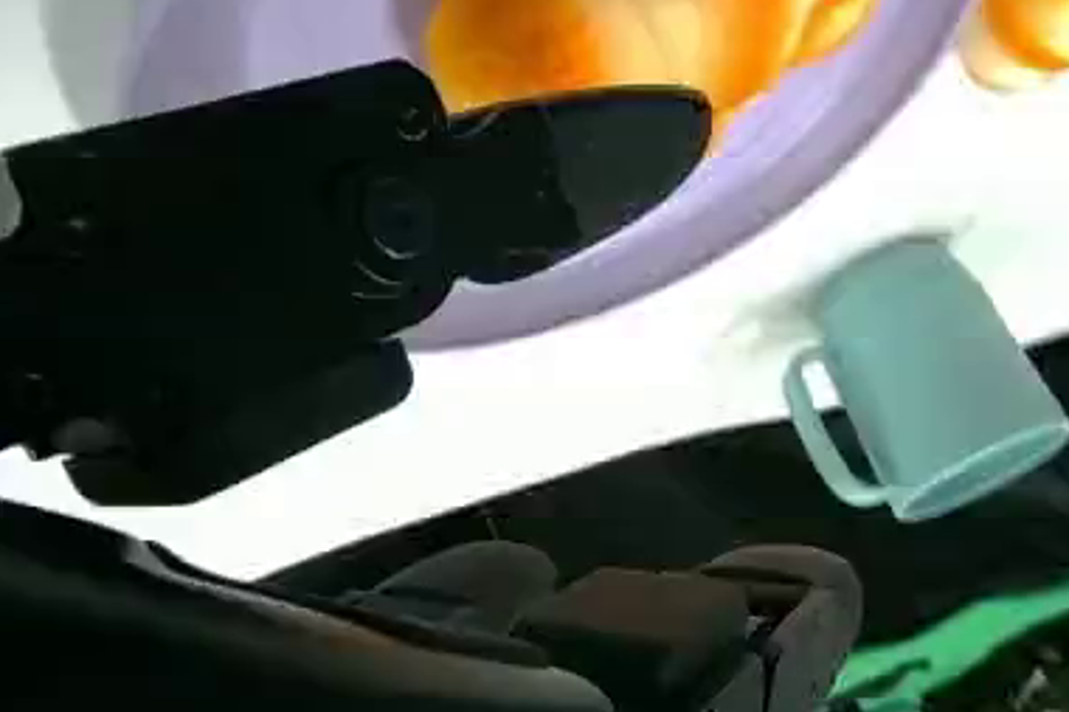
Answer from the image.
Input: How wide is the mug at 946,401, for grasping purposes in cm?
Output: 9.5
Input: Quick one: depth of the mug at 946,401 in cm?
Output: 42.8
